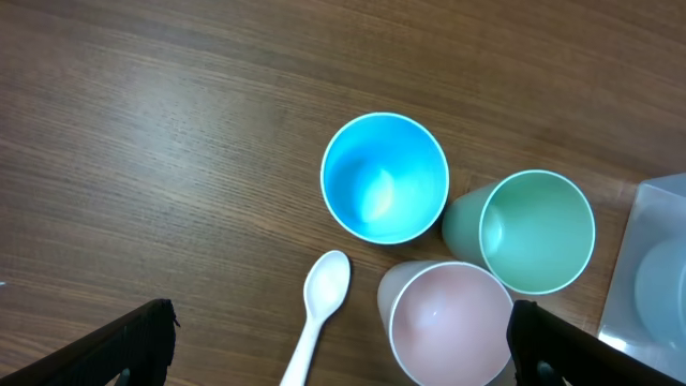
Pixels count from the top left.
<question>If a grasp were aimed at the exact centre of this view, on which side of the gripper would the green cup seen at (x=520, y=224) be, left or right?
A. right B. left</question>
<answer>A</answer>
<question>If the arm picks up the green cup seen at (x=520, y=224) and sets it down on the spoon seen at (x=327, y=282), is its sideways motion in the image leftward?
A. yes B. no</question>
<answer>A</answer>
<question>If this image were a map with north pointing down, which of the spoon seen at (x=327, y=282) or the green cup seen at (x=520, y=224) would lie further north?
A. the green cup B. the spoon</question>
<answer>B</answer>
